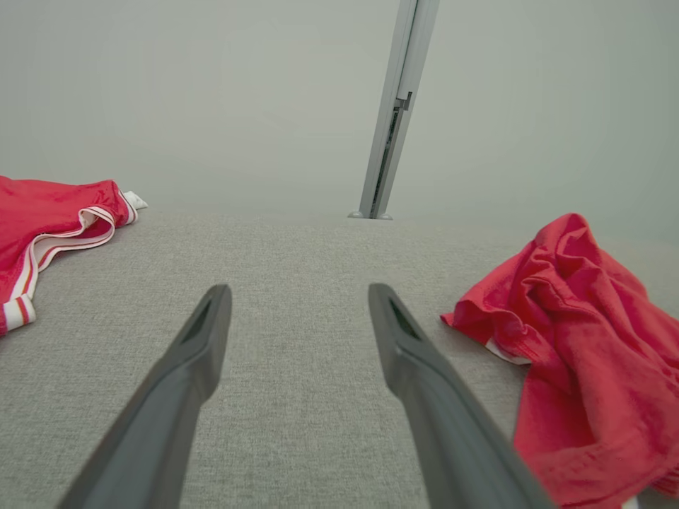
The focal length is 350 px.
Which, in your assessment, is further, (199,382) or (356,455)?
(356,455)

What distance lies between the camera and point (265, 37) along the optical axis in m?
0.60

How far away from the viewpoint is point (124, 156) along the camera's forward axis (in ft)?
2.17

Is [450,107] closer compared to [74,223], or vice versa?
[74,223]

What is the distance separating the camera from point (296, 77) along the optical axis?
0.64 m

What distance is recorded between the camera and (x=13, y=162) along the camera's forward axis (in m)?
0.62

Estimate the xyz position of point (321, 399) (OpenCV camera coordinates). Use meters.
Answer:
(-0.011, 0.086, 0.210)

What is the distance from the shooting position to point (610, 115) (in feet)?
2.60

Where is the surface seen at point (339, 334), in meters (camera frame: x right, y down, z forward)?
(-0.001, 0.058, 0.257)

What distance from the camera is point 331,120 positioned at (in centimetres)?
69.7

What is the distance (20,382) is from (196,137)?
1.907 ft

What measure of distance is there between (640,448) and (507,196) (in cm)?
78.4

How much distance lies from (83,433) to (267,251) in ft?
0.70

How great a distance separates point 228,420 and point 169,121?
0.63m

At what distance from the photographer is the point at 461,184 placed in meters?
0.83

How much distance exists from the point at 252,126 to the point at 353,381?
0.59m

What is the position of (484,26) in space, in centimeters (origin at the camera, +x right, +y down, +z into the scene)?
(26.6, -42.1, 64.9)

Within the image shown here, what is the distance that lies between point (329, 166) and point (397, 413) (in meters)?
0.61

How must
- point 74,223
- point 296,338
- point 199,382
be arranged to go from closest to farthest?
point 199,382, point 296,338, point 74,223

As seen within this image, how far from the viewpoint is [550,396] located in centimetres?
22.6

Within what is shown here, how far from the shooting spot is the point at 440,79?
2.263 ft

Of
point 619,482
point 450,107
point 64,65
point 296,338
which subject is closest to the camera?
point 619,482

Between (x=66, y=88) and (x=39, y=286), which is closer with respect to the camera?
(x=39, y=286)
